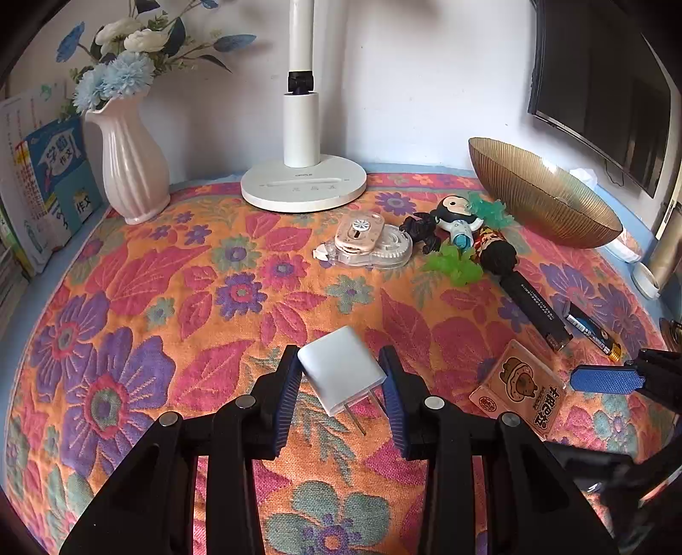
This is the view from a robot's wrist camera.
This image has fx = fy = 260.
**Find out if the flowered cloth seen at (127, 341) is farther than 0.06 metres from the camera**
Yes.

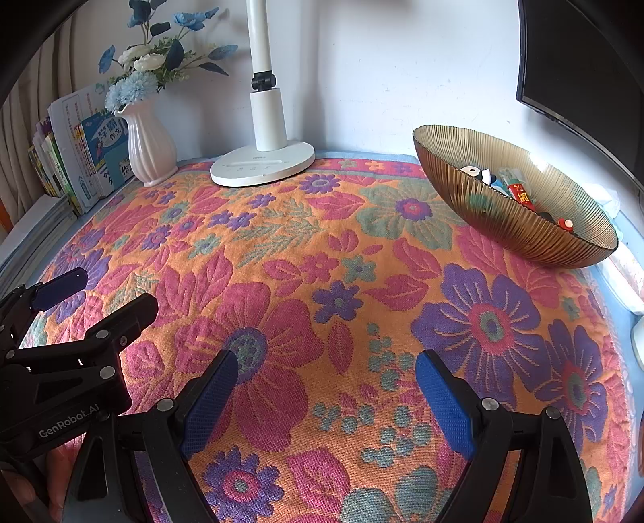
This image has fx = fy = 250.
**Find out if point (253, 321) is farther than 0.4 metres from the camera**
No.

